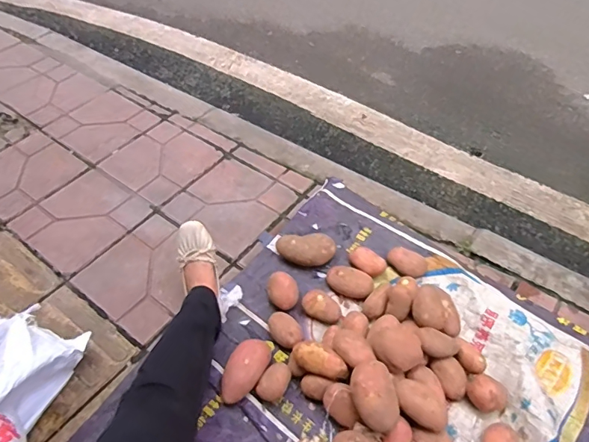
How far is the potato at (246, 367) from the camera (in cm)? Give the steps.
Edges: (265, 340), (224, 403)
True span: about 16.0 cm
Apparent span = sqrt((265 - 224)^2 + (403 - 340)^2) = 75 px
Focal length: about 450 px
Depth = focal length * true span / apparent span = 450 * 16.0 / 75 = 96.0 cm
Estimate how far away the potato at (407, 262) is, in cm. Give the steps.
Edges: (387, 253), (426, 271)
True span: about 10.8 cm
Apparent span = sqrt((426 - 387)^2 + (271 - 253)^2) = 43 px
Depth = focal length * true span / apparent span = 450 * 10.8 / 43 = 113.0 cm
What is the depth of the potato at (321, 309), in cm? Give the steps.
Edges: (304, 295), (338, 320)
True span: about 10.1 cm
Apparent span = sqrt((338 - 304)^2 + (320 - 295)^2) = 42 px
Depth = focal length * true span / apparent span = 450 * 10.1 / 42 = 108.2 cm
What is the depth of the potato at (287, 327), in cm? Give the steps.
Edges: (271, 314), (296, 343)
True span: about 8.8 cm
Apparent span = sqrt((296 - 271)^2 + (343 - 314)^2) = 38 px
Depth = focal length * true span / apparent span = 450 * 8.8 / 38 = 104.2 cm
